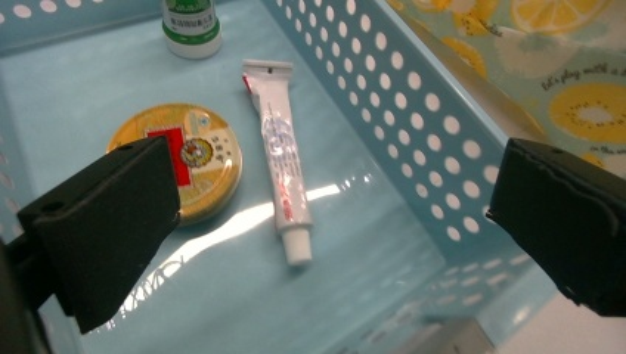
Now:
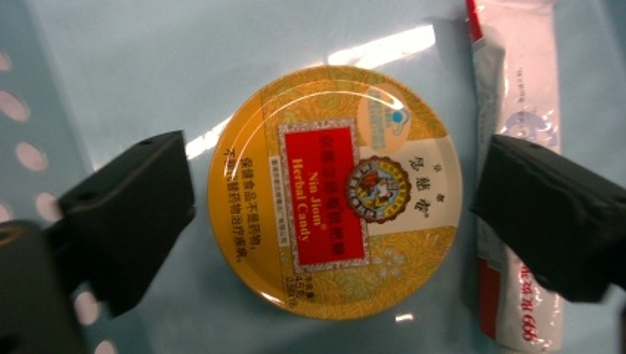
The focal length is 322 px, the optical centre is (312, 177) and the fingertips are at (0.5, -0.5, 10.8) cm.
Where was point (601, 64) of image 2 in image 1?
[325, 106]
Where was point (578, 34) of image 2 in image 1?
[312, 95]
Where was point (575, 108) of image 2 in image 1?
[315, 124]
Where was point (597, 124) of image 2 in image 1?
[328, 130]
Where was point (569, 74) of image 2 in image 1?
[309, 110]
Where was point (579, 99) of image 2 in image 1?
[316, 120]
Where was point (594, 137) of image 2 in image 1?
[326, 135]
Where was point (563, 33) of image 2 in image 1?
[303, 94]
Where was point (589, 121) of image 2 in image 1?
[324, 129]
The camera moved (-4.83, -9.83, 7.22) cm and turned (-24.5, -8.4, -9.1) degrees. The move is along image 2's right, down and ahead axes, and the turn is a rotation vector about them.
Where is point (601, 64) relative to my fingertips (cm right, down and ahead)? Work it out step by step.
In image 1: (325, 106)
Lens distortion: small
Without the rotation = (325, 106) rotated by (24.5, 8.4, 9.1) degrees = (409, -60)
Parallax in x = 409 - 601 = -192 px
Pixels from centre = 409 - 312 = 97 px
Depth = (focal length * move right - pixels from centre * move ahead) / parallax = (322 * (-4.83) - 97 * 7.22) / (-192) = (-1555.26 - 700.34) / (-192) = -2255.6 / (-192) = 11.7 cm
Right of the camera = (x - centre x) * depth / focal length = (601 - 312) * 11.7 / 322 = 10.5 cm
Down from the camera = (y - centre y) * depth / focal length = (64 - 177) * 11.7 / 322 = -4.1 cm
From the fingertips = (right, down, depth) - fingertips = (10.5, -4.1, 11.7) - (0.5, -0.5, 10.8) = (10.0, -3.6, 0.9) cm
Would the fingertips close on that exact spot? no
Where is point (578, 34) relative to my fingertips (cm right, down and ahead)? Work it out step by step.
In image 1: (312, 95)
Lens distortion: small
Without the rotation = (312, 95) rotated by (24.5, 8.4, 9.1) degrees = (396, -79)
Parallax in x = 396 - 578 = -182 px
Pixels from centre = 396 - 312 = 84 px
Depth = (focal length * move right - pixels from centre * move ahead) / parallax = (322 * (-4.83) - 84 * 7.22) / (-182) = (-1555.26 - 606.48) / (-182) = -2161.74 / (-182) = 11.9 cm
Right of the camera = (x - centre x) * depth / focal length = (578 - 312) * 11.9 / 322 = 9.8 cm
Down from the camera = (y - centre y) * depth / focal length = (34 - 177) * 11.9 / 322 = -5.3 cm
From the fingertips = (right, down, depth) - fingertips = (9.8, -5.3, 11.9) - (0.5, -0.5, 10.8) = (9.3, -4.8, 1.1) cm
Would the fingertips close on that exact spot? no
